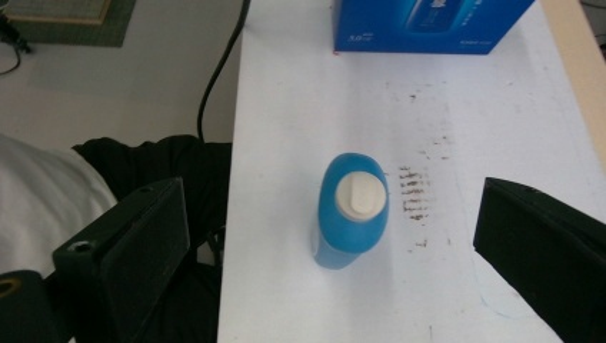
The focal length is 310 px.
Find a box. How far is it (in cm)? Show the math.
Pixel: (435, 26)
Opposite edges: (335, 27), (510, 27)
Apparent span = 510 − 335 = 175 px
Real span ≈ 24.6 cm
Depth = focal length × real span ÷ apparent span = 310 × 24.6 ÷ 175 = 43.6 cm
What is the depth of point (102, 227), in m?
0.07
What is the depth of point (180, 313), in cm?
43.7
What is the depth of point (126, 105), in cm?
119.1
